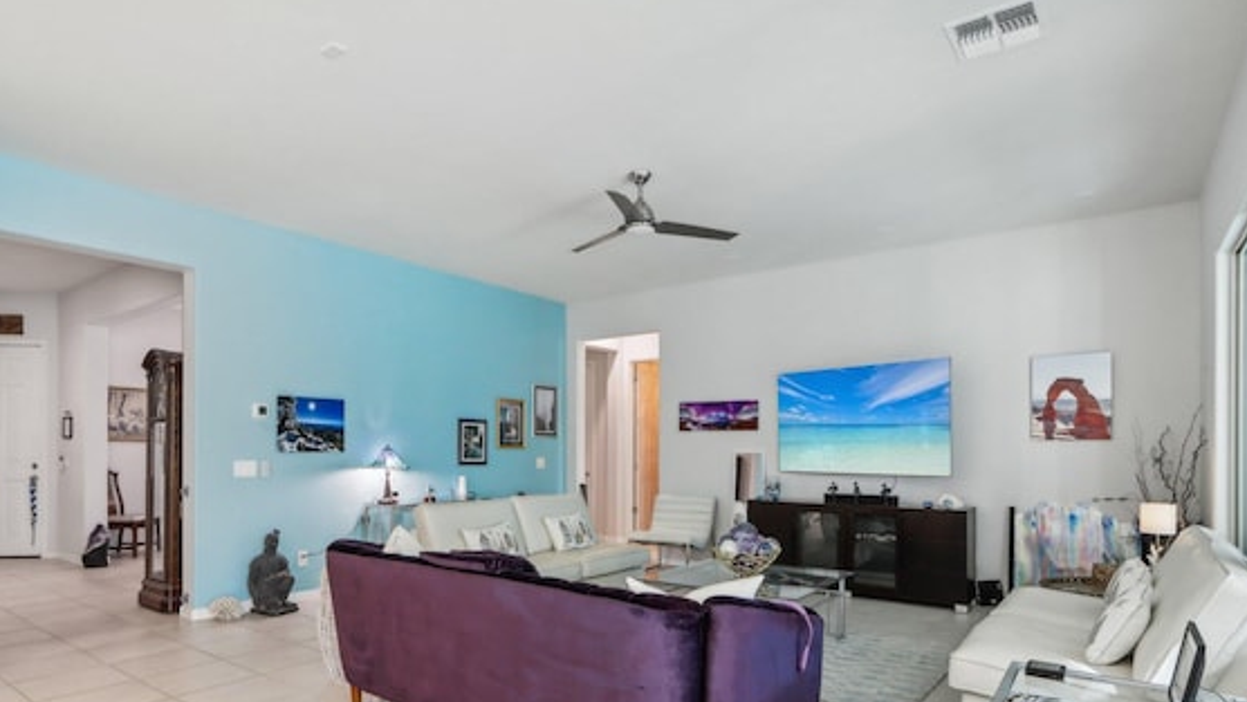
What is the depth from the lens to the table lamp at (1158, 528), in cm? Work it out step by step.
Edges: (1154, 501), (1154, 564)
True size across the view: about 38.1 cm
Size in the image = 564 - 501 = 63 px
Focal length: about 720 px
Distance = focal length * true size / size in the image = 720 * 38.1 / 63 = 435.4 cm
